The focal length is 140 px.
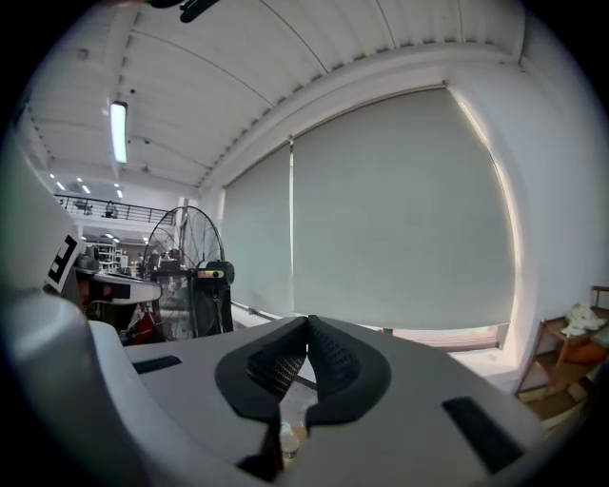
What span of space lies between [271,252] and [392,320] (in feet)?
4.641

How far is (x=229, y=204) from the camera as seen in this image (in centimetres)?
253.2

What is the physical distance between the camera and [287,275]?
1.559 meters

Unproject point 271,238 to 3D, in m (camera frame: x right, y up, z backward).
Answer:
(-0.430, 0.087, -1.747)

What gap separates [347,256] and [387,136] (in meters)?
1.140

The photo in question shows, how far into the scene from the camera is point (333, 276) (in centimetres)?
123.7

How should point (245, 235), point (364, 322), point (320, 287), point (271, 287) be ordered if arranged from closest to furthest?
point (364, 322), point (320, 287), point (271, 287), point (245, 235)

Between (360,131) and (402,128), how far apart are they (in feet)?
1.308

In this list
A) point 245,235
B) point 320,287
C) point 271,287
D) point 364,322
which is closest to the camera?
point 364,322

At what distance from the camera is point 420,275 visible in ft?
2.811

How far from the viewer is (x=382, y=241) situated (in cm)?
103.1

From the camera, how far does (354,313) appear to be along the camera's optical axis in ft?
3.605

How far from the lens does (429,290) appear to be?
808 mm

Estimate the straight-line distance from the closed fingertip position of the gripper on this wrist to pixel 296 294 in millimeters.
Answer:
1420

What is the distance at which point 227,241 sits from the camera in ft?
7.986

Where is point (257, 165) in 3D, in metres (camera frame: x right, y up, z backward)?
(-0.794, 1.292, -2.099)

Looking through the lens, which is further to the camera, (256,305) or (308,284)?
(256,305)

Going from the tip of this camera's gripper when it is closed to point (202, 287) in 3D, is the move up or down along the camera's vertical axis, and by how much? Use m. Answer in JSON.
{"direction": "down", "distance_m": 0.188}

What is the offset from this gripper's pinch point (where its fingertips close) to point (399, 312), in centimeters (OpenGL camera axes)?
(68.3, -43.9, -80.2)

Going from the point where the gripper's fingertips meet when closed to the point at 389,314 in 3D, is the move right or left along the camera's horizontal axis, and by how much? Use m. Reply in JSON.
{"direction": "right", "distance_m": 0.626}

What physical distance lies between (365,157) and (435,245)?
0.924m

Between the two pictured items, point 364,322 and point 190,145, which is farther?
point 190,145

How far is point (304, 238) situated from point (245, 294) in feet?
4.384

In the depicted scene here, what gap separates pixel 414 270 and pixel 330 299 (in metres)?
0.714

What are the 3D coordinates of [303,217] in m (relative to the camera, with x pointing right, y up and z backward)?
(-0.039, 0.288, -1.477)

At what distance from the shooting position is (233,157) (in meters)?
2.082
